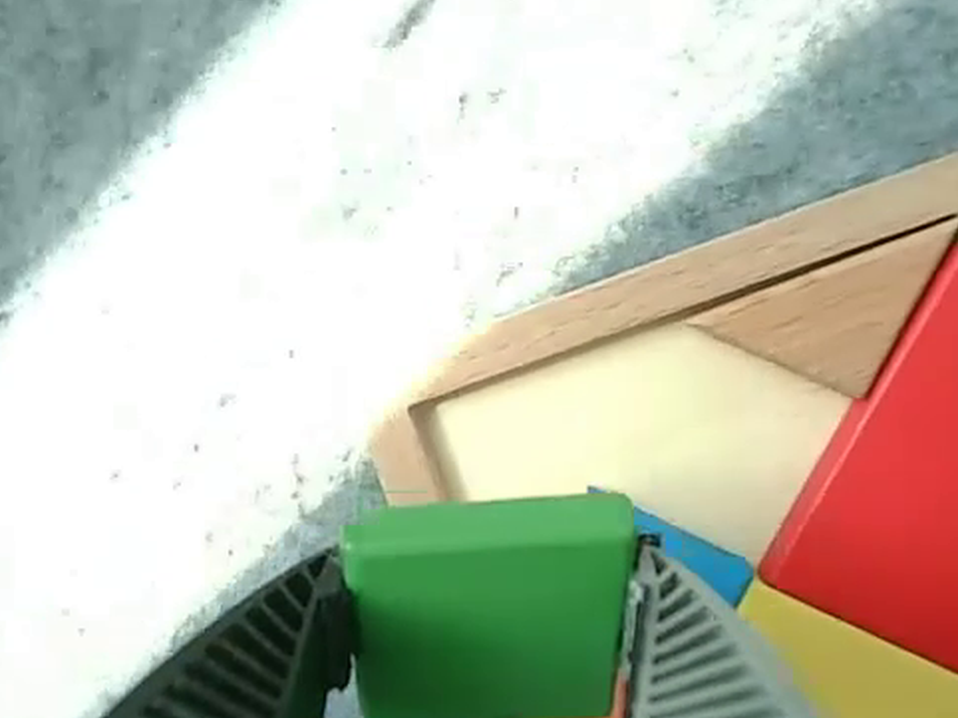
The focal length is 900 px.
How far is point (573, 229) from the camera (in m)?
0.171
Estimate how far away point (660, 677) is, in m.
0.100
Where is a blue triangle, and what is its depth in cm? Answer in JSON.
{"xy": [726, 569], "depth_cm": 16.8}
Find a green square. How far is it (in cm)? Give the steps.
Position in the image: (491, 603)
Edge pixels: (358, 622), (622, 605)
Size in the image = sqrt((622 - 358)^2 + (622 - 605)^2) = 265 px
True size ≈ 3.7 cm
Depth = focal length * true size / size in the image = 900 * 3.7 / 265 = 12.6 cm
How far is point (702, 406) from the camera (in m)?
0.171
